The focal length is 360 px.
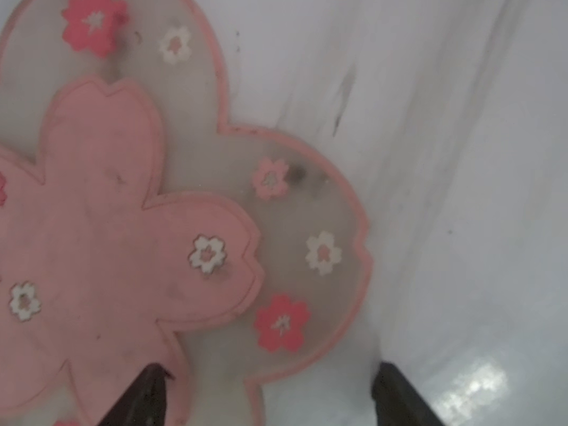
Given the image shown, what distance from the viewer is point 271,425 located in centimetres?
10.7

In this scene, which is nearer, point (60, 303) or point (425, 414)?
point (425, 414)

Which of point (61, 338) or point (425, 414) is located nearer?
point (425, 414)

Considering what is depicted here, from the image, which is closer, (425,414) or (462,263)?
(425,414)

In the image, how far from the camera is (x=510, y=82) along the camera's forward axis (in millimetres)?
92

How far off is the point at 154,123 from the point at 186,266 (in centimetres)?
3.9

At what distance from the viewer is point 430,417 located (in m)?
0.078

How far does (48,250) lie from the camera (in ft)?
0.335

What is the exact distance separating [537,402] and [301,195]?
0.082 m

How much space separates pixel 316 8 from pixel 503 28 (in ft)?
0.157

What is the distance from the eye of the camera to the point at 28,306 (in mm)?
105

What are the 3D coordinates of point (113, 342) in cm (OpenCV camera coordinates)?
(-5.0, 3.5, 10.6)

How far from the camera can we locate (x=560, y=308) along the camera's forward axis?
0.327 feet

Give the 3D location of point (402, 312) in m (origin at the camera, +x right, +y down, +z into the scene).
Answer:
(0.032, 0.025, 0.101)

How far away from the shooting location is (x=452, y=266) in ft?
0.325

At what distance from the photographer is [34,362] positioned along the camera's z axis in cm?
10.7

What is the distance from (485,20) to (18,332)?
15.4 centimetres

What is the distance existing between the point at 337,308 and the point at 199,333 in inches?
1.57

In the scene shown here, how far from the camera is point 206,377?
0.106 m

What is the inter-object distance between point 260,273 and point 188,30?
2.57 inches

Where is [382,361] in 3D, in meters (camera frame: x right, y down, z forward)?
(0.027, 0.038, 0.103)
